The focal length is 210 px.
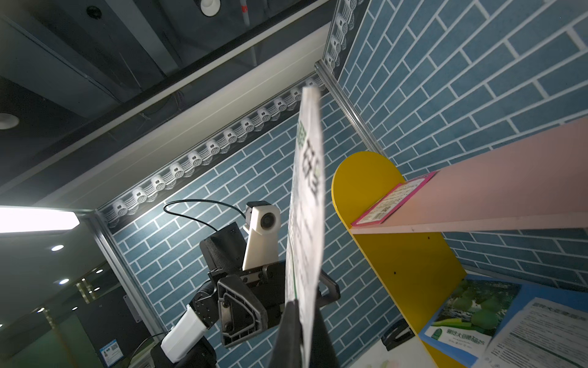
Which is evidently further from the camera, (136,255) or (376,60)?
(136,255)

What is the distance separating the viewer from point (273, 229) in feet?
0.94

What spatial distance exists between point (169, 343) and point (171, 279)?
358 millimetres

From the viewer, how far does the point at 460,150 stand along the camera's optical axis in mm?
547

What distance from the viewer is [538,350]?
0.31 m

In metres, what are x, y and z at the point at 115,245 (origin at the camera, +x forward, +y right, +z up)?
(0.726, -0.638, -0.179)

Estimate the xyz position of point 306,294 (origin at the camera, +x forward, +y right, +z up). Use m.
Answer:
(0.068, 0.003, -0.032)

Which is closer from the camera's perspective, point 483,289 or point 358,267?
point 483,289

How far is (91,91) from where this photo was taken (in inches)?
73.55

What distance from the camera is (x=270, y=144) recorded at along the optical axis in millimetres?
807

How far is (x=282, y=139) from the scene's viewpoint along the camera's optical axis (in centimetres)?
81.4

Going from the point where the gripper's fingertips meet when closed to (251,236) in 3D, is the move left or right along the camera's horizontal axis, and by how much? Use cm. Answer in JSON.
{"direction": "left", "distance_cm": 6.2}

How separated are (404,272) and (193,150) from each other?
0.77m

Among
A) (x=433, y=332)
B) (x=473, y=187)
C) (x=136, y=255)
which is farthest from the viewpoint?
(x=136, y=255)

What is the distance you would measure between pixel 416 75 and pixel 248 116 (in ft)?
1.87

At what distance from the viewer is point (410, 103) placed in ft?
1.98

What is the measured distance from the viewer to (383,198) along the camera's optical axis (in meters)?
0.49

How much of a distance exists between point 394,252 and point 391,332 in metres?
0.34

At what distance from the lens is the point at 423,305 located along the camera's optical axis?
0.48 metres

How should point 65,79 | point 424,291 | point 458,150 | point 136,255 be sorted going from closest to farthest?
point 424,291, point 458,150, point 136,255, point 65,79

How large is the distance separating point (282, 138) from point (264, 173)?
0.15 meters

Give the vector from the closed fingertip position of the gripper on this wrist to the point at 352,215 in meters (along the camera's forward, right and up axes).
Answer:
(0.389, 0.131, -0.004)

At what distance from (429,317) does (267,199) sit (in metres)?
0.57

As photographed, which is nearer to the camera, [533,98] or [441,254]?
[533,98]

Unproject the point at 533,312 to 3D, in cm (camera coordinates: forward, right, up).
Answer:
(35.6, 41.0, -19.6)

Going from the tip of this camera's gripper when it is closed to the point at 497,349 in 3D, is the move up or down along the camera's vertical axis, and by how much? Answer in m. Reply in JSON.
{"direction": "down", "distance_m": 0.195}

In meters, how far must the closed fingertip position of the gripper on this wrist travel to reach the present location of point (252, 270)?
0.19
